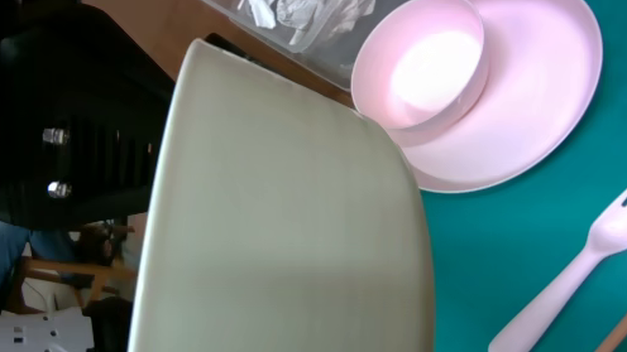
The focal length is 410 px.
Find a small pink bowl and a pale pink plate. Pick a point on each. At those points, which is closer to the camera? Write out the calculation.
Small pink bowl: at (421, 62), depth ≈ 38.3 cm
Pale pink plate: at (542, 29), depth ≈ 31.6 cm
Comparison: 31.6 < 38.3
Answer: pale pink plate
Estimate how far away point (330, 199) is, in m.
0.071
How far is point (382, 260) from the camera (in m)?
0.070
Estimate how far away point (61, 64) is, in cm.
11.3
